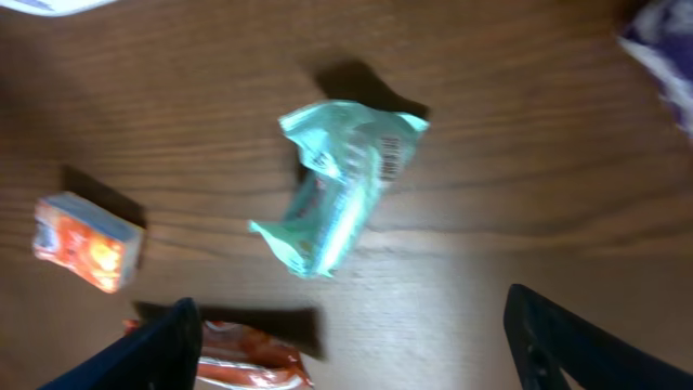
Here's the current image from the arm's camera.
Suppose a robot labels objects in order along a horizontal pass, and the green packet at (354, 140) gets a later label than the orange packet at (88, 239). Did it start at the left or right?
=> Left.
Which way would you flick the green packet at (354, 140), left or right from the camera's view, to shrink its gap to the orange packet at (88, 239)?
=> Left.
